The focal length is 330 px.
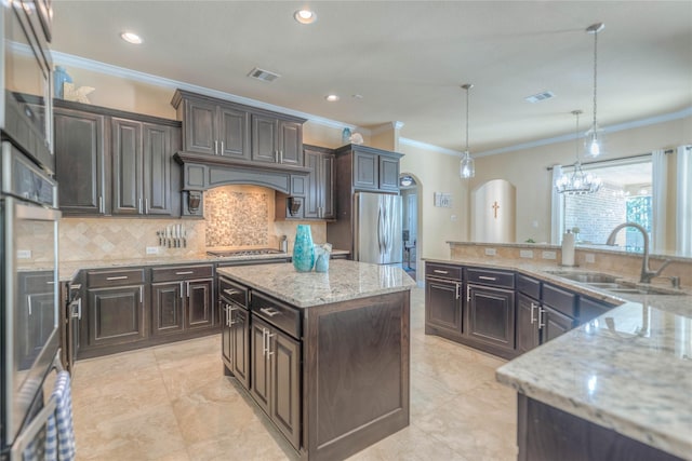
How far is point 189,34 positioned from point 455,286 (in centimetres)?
344

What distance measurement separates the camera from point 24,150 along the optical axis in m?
0.87

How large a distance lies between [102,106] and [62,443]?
11.6 ft

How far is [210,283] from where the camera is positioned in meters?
3.61

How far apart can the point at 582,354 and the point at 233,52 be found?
138 inches

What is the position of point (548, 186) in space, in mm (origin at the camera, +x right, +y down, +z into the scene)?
(3863, -845, 6207)

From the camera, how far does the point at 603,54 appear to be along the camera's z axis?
10.4ft

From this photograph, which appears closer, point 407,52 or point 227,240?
point 407,52

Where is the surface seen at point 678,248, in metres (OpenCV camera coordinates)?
(4.75, 0.26, 4.65)

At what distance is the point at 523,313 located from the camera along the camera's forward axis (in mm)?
2838

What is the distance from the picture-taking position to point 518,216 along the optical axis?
6.72 metres

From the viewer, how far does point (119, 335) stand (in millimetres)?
3145

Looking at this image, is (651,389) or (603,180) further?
(603,180)

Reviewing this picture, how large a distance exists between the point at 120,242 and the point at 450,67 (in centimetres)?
405

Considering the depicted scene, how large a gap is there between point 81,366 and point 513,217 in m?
7.31

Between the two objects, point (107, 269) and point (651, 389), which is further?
point (107, 269)

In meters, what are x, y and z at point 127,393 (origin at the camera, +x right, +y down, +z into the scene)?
(-1.64, 1.22, 2.44)

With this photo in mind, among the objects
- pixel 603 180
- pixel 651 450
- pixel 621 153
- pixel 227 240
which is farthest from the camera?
pixel 603 180

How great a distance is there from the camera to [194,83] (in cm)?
384

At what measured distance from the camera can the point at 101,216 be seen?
327 cm

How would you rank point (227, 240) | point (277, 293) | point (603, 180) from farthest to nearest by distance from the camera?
point (603, 180) > point (227, 240) > point (277, 293)

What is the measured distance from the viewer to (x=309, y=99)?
4.38 metres

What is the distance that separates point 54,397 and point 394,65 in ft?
11.8
